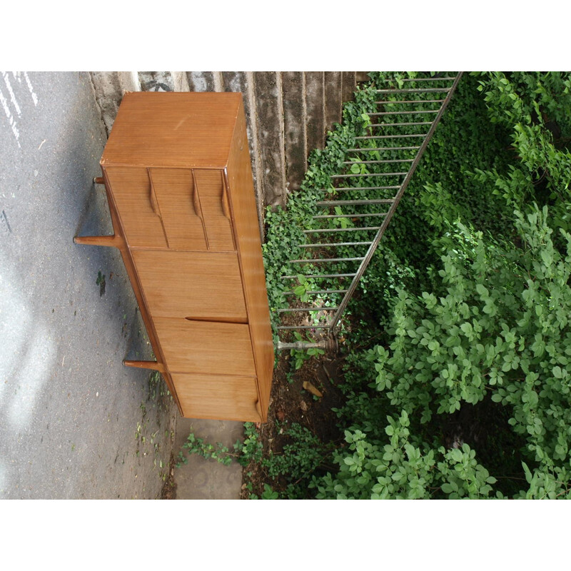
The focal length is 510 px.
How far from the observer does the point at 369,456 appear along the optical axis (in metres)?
3.07

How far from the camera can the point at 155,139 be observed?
1.91 meters

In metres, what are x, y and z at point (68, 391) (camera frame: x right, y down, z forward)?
(-0.95, 0.46, 2.21)

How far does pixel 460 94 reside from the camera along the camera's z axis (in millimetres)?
5246

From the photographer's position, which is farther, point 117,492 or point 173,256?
point 117,492

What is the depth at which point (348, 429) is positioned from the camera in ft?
13.6

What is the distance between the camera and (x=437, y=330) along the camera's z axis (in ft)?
9.36

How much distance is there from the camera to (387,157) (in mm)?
4844

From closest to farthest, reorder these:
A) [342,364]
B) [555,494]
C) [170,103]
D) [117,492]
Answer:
1. [170,103]
2. [555,494]
3. [117,492]
4. [342,364]

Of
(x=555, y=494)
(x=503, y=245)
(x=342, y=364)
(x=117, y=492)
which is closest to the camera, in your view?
(x=555, y=494)

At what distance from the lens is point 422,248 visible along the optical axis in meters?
5.10

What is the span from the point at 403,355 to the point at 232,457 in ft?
6.12

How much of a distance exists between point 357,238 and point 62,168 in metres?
3.27

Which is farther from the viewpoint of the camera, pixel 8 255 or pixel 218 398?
pixel 218 398

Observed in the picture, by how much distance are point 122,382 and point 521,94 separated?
13.8ft

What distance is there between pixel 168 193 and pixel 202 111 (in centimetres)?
38

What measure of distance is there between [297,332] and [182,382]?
2106 millimetres

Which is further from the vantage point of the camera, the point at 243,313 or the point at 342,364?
the point at 342,364

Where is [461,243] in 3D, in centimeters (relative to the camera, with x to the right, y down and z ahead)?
(127, -31, 366)

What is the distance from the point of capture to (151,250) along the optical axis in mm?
2119

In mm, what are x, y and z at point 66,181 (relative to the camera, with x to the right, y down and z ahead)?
(-909, -431, 2105)

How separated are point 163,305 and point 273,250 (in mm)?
2068

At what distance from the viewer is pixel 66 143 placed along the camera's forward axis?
6.90ft
